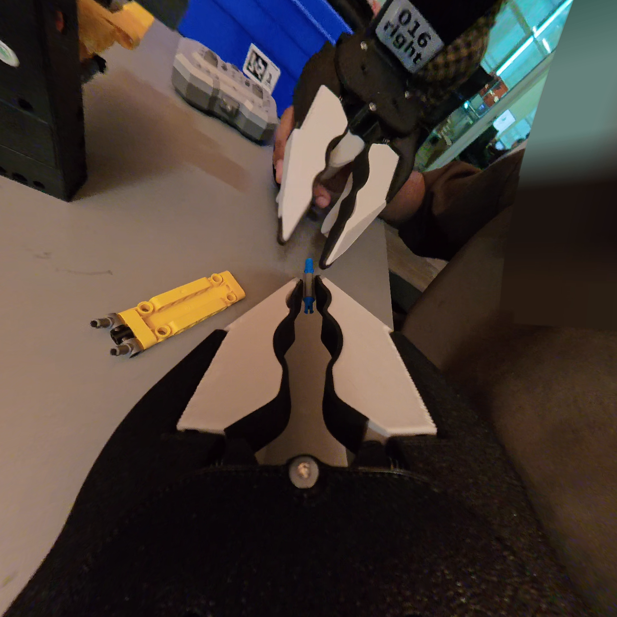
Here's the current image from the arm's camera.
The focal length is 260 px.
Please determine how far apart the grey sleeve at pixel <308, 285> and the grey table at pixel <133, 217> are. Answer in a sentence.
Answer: That's roughly 5.1 inches.
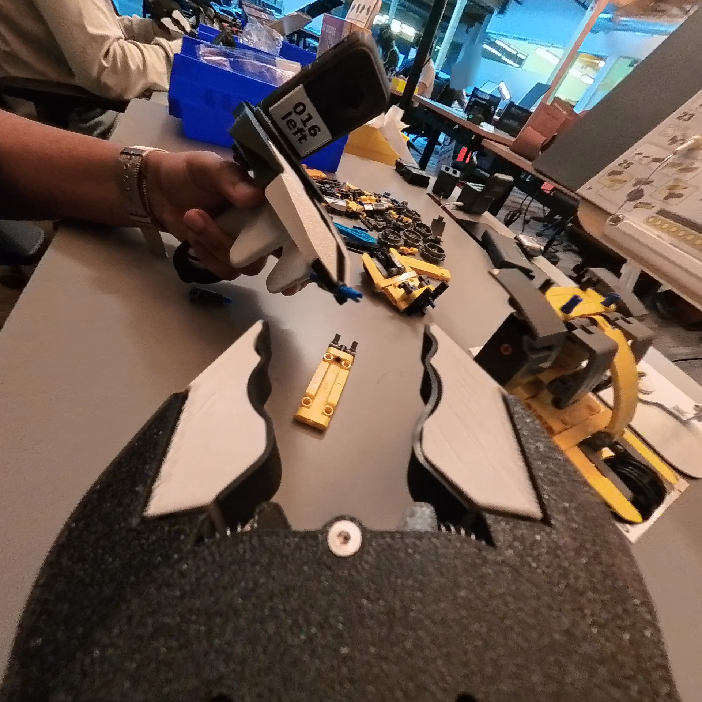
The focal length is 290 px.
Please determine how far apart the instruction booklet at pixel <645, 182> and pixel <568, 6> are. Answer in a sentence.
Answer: That's roughly 295.1 inches.
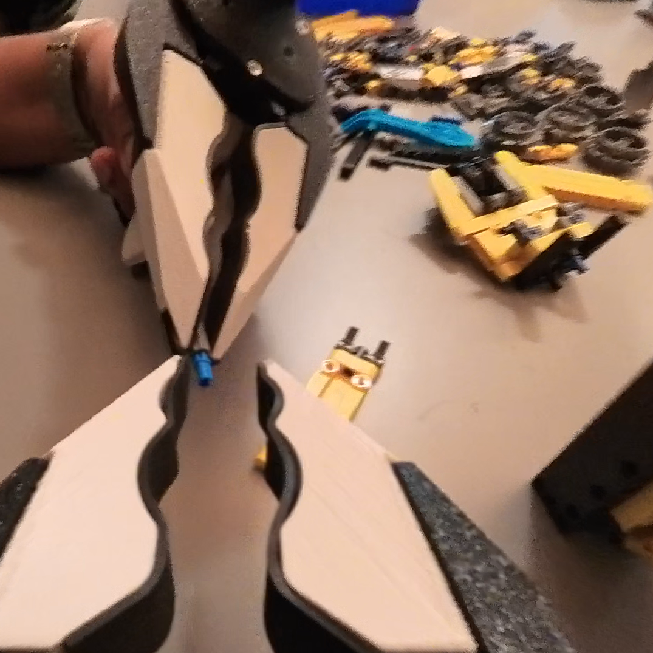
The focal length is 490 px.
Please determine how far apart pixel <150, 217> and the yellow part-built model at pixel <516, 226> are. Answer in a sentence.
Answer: That's roughly 7.9 inches.
